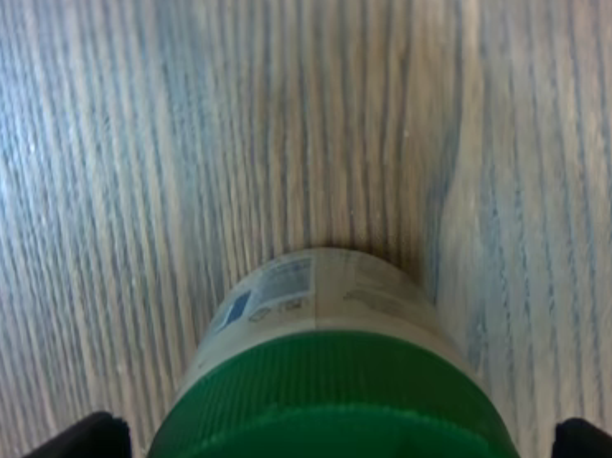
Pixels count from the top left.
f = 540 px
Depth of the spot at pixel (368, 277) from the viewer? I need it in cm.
12.8 cm or so.
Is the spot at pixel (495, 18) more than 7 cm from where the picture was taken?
Yes.
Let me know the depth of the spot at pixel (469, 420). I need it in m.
The depth is 0.074 m.
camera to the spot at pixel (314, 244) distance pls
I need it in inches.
The depth is 5.9 in.
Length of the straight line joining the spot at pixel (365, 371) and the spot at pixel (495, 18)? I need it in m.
Around 0.105 m.
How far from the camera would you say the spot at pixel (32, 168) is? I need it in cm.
I'd say 14.9 cm.
